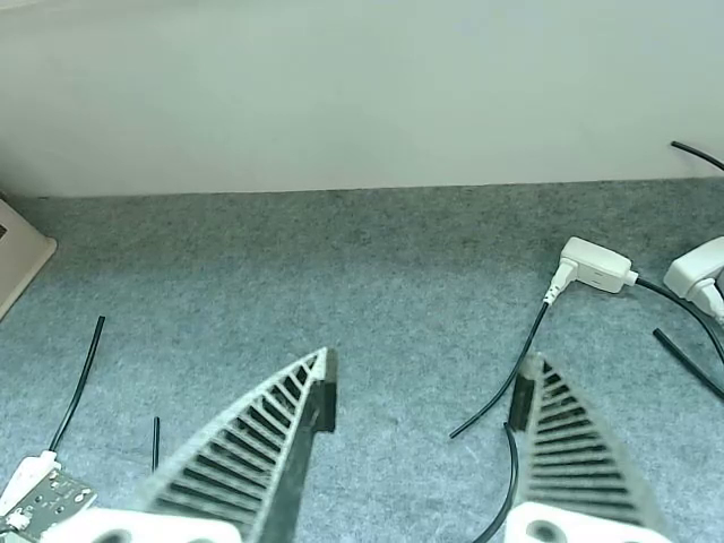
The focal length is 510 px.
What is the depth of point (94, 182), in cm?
62.0
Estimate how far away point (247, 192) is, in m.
0.576
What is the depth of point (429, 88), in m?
0.416
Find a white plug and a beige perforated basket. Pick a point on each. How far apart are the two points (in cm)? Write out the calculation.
White plug: at (589, 263), depth ≈ 38.8 cm
Beige perforated basket: at (26, 249), depth ≈ 58.0 cm
Difference across the image ≈ 55.8 cm
Depth difference = 58.0 - 38.8 = 19.2 cm
Straight-line distance = sqrt(difference across the image^2 + depth difference^2) = sqrt(55.8^2 + 19.2^2) = 59.0 cm
